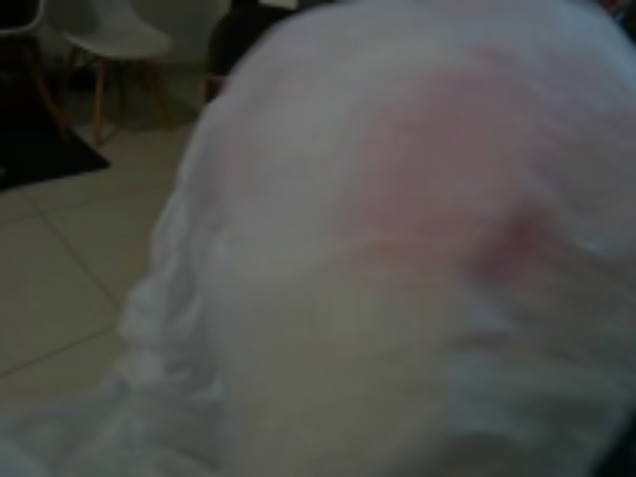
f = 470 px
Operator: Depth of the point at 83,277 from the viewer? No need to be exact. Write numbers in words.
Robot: One hundred twenty-one centimetres
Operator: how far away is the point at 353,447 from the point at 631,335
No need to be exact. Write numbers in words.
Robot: Nine centimetres
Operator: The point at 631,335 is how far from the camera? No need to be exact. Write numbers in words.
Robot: Fourteen centimetres
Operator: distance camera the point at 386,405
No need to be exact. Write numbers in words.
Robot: Fourteen centimetres
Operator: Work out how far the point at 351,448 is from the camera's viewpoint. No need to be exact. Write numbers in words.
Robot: Fourteen centimetres
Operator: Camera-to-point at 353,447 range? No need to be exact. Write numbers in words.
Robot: Fourteen centimetres
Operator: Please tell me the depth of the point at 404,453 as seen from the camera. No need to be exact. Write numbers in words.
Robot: Thirteen centimetres
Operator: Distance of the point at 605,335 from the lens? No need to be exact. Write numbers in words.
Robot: Fourteen centimetres
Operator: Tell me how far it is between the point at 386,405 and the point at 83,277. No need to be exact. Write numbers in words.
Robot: One hundred twenty-four centimetres
